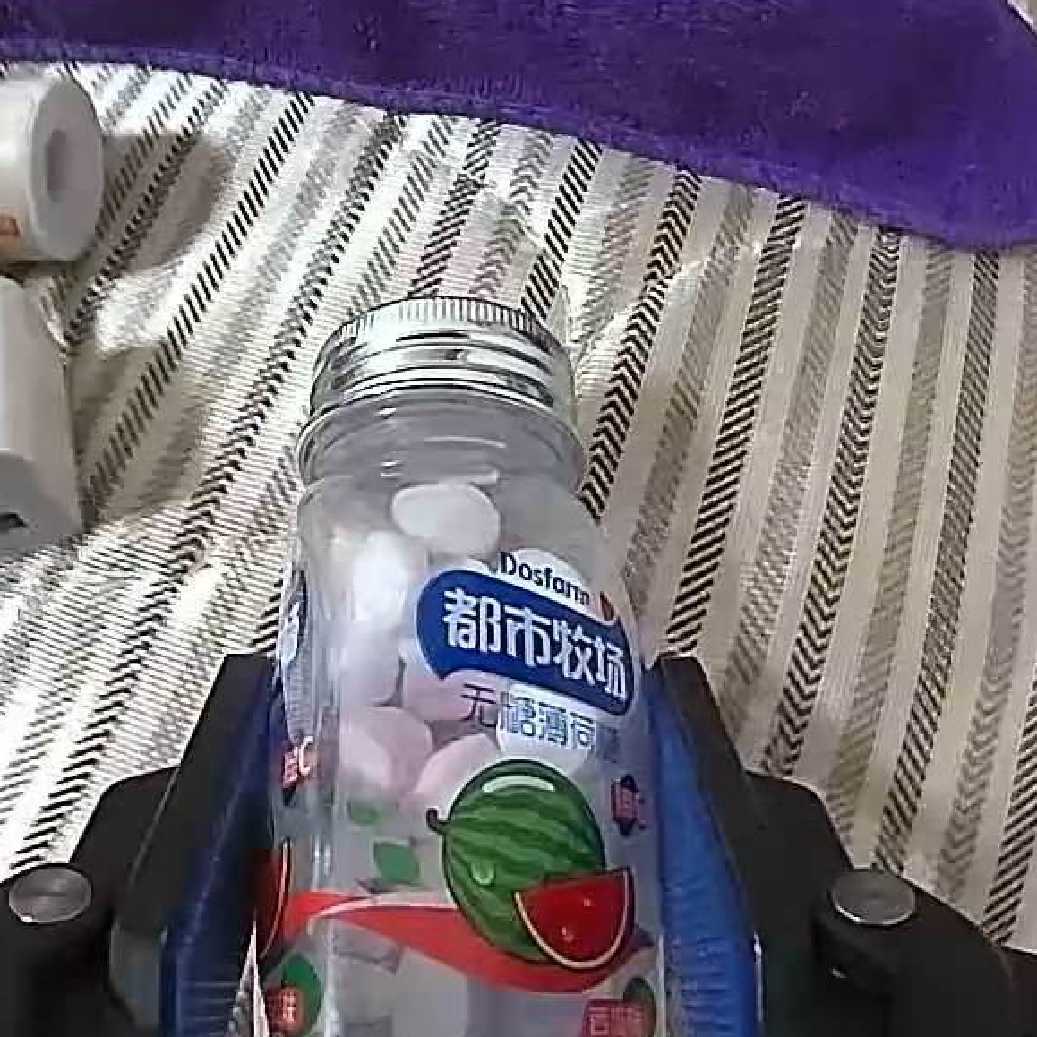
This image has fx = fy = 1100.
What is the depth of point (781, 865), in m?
0.080
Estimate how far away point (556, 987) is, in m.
0.085
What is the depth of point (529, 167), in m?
0.164
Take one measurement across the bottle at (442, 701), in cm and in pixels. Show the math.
True size: about 3.4 cm
Edge pixels: (283, 701), (640, 701)
Size in the image = 640 - 283 = 357 px
